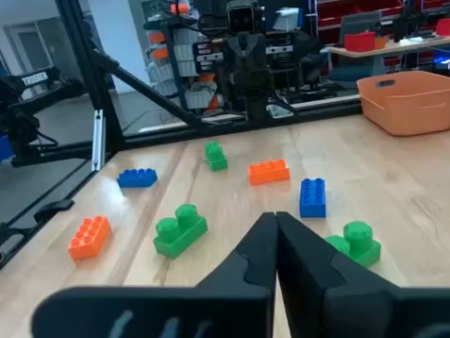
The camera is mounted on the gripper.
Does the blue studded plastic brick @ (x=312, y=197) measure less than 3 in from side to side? Yep
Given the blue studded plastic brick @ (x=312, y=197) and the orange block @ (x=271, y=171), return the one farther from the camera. The orange block
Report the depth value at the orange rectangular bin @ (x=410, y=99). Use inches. 20 in
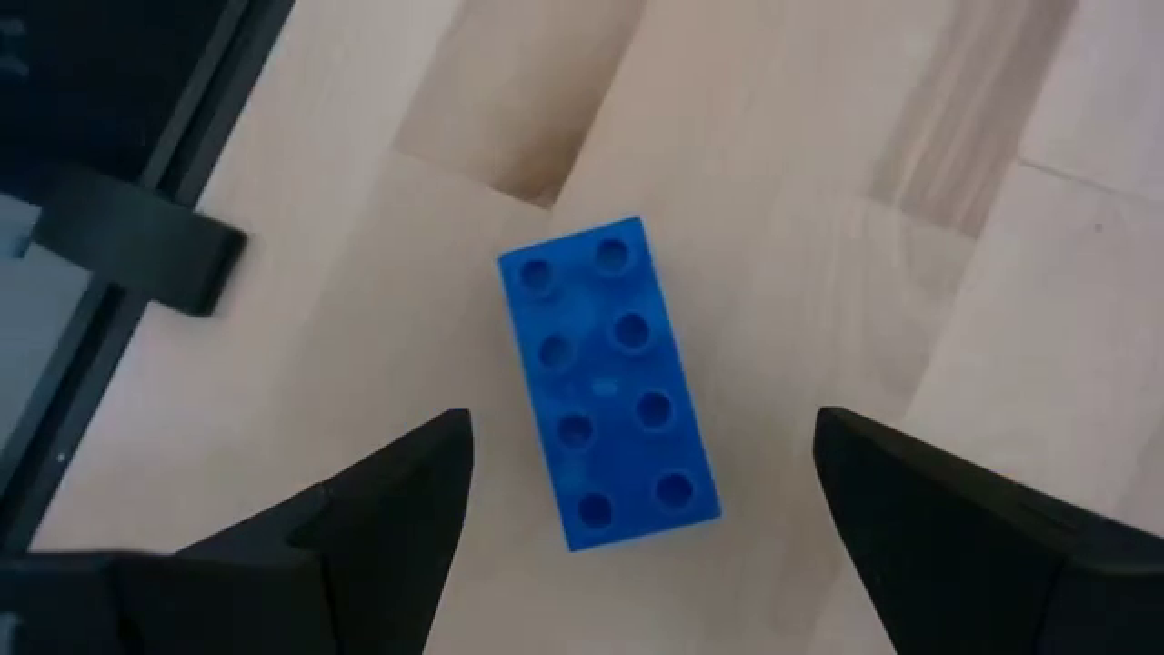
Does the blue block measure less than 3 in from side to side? Yep
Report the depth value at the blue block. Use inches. 5 in
